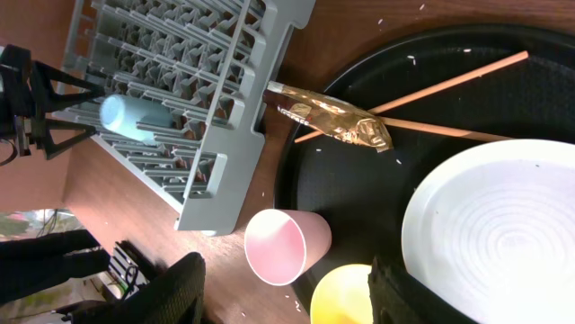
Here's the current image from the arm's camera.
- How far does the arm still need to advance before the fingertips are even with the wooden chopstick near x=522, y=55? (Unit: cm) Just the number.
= 19.8
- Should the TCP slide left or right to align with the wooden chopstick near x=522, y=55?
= right
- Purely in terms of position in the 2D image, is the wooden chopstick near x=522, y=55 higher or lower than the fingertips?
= higher
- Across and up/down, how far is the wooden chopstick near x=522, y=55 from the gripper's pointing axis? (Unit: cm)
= right 20.6; up 5.0
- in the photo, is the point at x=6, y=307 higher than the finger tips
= no
